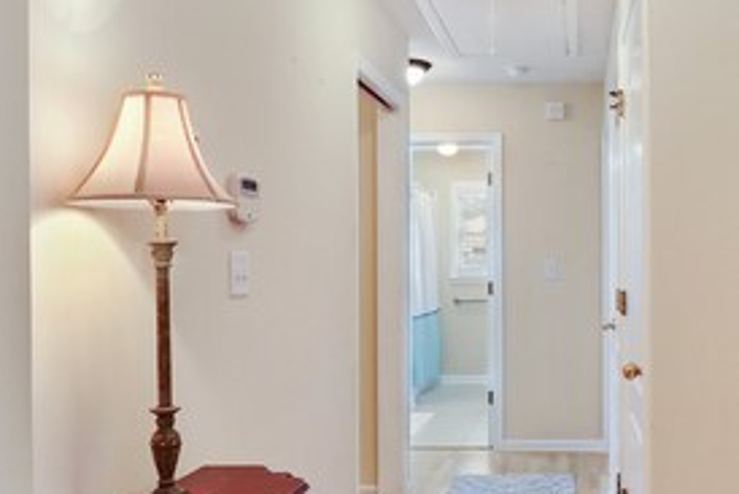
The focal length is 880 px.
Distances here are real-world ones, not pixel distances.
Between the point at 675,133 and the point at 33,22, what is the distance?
4.60 feet

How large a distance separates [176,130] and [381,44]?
265 cm

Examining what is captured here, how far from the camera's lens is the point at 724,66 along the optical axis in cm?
208

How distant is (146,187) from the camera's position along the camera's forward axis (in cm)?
162

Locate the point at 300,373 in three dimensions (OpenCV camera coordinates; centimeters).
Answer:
(-22, 42, 292)

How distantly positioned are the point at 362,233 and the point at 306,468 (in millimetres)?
1839

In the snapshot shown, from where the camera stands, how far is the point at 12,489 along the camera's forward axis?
3.04ft

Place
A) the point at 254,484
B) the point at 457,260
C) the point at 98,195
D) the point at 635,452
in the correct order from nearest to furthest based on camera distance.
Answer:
the point at 98,195
the point at 254,484
the point at 635,452
the point at 457,260

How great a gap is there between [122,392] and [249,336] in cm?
68

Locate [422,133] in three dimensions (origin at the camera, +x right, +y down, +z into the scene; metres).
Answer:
(0.37, -0.74, 5.92)

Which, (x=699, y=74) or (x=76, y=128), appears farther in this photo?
(x=699, y=74)

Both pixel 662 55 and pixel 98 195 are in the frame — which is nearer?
pixel 98 195

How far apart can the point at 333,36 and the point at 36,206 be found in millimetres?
2006

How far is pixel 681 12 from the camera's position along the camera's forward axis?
211 cm

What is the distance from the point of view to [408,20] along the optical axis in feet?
14.6

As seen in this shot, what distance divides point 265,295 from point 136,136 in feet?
3.39

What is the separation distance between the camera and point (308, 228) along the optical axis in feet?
10.1

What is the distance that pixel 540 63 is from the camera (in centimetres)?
524

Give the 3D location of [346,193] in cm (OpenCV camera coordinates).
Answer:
(-8, -21, 360)

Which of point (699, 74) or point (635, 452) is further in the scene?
point (635, 452)

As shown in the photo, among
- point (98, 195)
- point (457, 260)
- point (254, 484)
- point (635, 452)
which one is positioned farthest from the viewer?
point (457, 260)

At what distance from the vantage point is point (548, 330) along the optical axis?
5.77 m

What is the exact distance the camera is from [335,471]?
3309 mm
